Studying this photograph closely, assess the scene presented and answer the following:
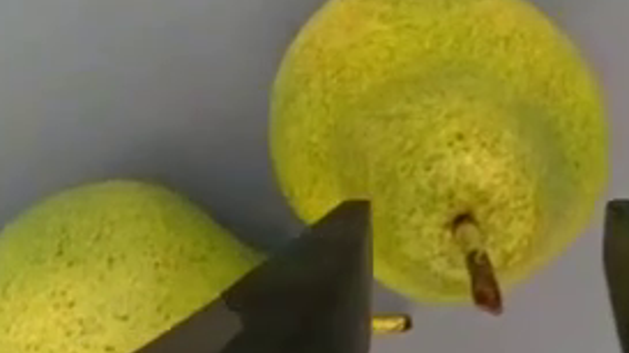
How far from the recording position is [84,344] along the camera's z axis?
0.495ft

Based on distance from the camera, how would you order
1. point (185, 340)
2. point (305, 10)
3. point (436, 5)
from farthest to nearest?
point (305, 10), point (436, 5), point (185, 340)

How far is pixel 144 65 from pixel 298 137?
0.07 meters

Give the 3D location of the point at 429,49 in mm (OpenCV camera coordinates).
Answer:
(21, -23, 132)

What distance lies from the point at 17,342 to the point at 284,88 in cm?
6.9

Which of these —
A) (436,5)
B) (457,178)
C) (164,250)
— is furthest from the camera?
(164,250)

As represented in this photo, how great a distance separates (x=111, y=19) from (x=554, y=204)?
12.0cm

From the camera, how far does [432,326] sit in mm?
233

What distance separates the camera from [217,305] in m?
0.07

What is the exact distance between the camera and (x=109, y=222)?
6.40 inches

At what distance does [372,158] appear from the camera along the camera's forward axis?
0.12 meters

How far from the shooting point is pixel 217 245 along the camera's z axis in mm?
170

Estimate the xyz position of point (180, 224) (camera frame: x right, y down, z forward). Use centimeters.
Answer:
(-2.8, 1.0, 16.8)

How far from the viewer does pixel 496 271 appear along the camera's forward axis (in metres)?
0.12

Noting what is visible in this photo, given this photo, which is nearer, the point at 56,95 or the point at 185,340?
the point at 185,340

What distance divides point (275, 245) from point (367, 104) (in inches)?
3.72

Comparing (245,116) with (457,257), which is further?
(245,116)

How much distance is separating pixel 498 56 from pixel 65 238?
94 millimetres

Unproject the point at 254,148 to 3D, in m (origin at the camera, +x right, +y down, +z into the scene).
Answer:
(-0.016, -0.008, 0.206)

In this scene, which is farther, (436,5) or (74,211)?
(74,211)

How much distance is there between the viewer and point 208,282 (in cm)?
16.1

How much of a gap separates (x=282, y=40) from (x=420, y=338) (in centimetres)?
10.2

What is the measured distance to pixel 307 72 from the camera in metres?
0.14
